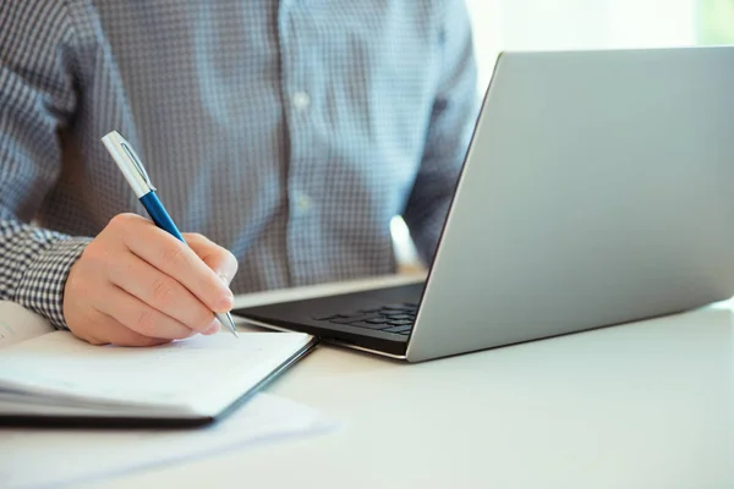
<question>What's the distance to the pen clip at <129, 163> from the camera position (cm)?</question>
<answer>73 cm</answer>
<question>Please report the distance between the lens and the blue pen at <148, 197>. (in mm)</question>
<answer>736 mm</answer>
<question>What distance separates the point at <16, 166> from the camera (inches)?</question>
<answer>38 in</answer>
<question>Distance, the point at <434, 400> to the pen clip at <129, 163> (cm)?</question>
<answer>21 cm</answer>
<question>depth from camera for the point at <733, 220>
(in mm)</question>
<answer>795 mm</answer>
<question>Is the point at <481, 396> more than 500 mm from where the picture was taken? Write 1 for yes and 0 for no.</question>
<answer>1</answer>
